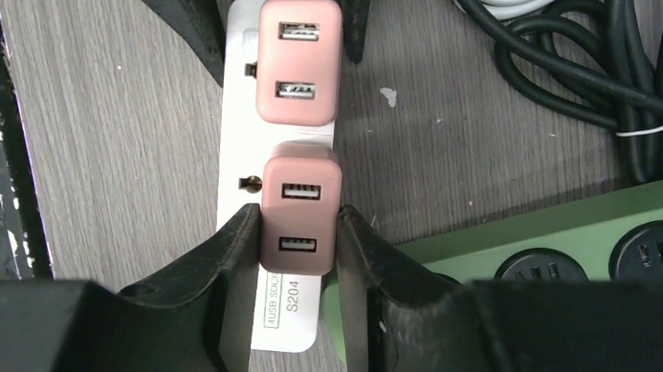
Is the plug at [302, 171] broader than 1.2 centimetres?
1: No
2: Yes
2
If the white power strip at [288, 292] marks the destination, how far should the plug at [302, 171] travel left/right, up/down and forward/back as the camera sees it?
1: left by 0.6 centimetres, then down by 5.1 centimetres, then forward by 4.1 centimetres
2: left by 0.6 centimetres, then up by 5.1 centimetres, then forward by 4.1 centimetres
1
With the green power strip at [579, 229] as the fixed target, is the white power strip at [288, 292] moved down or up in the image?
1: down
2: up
2
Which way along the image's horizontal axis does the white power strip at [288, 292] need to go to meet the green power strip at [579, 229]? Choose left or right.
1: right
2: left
1
